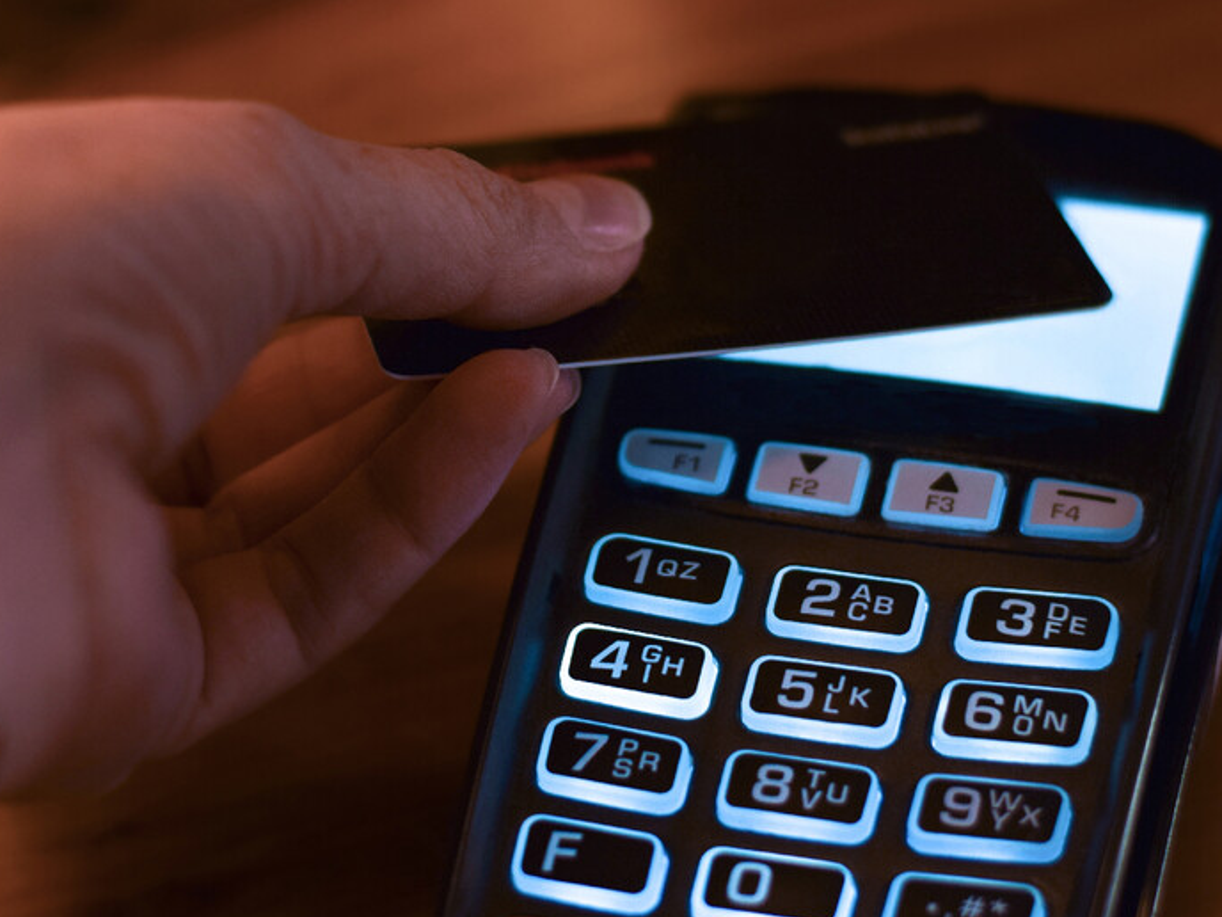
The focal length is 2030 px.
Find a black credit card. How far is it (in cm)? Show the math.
Pixel: (798, 237)
Edge pixels: (368, 324), (1052, 207)
Size in the image = √((1052 − 368)² + (324 − 207)²) = 694 px
True size ≈ 7.9 cm
Depth = focal length × true size ÷ size in the image = 2030 × 7.9 ÷ 694 = 23.1 cm
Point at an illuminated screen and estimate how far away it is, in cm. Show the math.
Pixel: (1068, 336)
Edge pixels: (730, 356), (1192, 283)
Size in the image = √((1192 − 730)² + (356 − 283)²) = 468 px
True size ≈ 5.5 cm
Depth = focal length × true size ÷ size in the image = 2030 × 5.5 ÷ 468 = 23.9 cm
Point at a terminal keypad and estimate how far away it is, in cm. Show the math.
Pixel: (821, 733)
Edge pixels: (512, 871), (1139, 523)
Size in the image = √((1139 − 512)² + (871 − 523)²) = 717 px
True size ≈ 7.7 cm
Depth = focal length × true size ÷ size in the image = 2030 × 7.7 ÷ 717 = 21.8 cm
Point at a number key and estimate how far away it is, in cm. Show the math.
Pixel: (800, 798)
Edge pixels: (722, 788), (880, 804)
Size in the image = √((880 − 722)² + (804 − 788)²) = 159 px
True size ≈ 1.7 cm
Depth = focal length × true size ÷ size in the image = 2030 × 1.7 ÷ 159 = 21.7 cm
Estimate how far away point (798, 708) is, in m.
0.219
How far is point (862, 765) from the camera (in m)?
0.216
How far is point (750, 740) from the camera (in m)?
0.218
